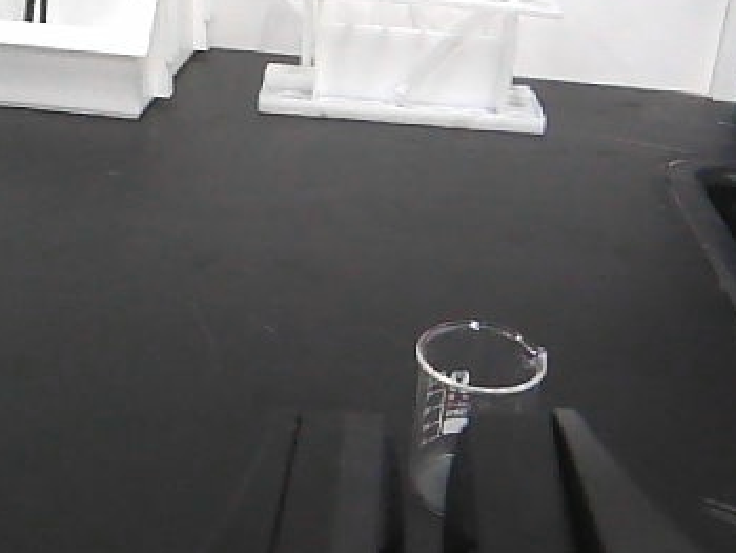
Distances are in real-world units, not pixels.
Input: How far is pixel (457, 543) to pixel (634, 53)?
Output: In the real scene, pixel (457, 543) and pixel (634, 53) are separated by 0.862 m, point to point.
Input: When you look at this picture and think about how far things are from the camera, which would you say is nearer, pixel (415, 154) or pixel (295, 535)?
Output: Looking at pixel (415, 154) and pixel (295, 535), what sits nearer the lens is pixel (295, 535).
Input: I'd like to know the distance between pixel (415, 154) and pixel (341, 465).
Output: Pixel (415, 154) and pixel (341, 465) are 0.629 m apart.
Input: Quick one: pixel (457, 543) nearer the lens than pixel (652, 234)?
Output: yep
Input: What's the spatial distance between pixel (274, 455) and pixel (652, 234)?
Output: Pixel (274, 455) and pixel (652, 234) sit about 0.556 m from each other.
